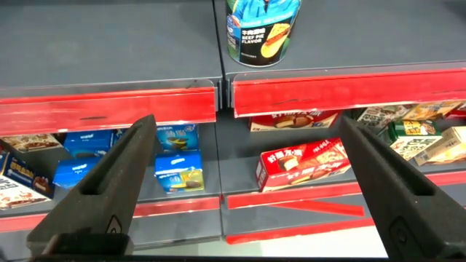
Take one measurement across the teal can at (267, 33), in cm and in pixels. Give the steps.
True size ≈ 6.1 cm
Opposite edges: (226, 33), (290, 33)
Size in the image = 290 - 226 = 64 px
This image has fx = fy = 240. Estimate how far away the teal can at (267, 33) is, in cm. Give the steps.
Distance = focal length · true size / size in the image = 240 · 6.1 / 64 = 22.9 cm
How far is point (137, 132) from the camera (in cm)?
10.6
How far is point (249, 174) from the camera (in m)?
0.620
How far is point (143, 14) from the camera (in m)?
0.295
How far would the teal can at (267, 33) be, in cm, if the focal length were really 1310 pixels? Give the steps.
Distance = focal length · true size / size in the image = 1310 · 6.1 / 64 = 124.9 cm
